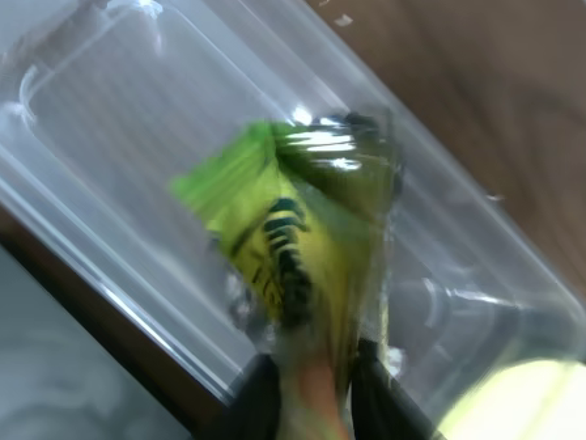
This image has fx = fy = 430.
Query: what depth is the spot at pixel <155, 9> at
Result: Roughly 270 mm
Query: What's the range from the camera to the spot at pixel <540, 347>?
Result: Roughly 285 mm
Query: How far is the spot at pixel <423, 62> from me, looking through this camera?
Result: Roughly 291 mm
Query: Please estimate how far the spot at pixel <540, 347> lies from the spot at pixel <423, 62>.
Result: Roughly 214 mm
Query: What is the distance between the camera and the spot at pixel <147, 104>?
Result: Roughly 264 mm
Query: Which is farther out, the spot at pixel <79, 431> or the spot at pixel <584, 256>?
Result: The spot at pixel <584, 256>
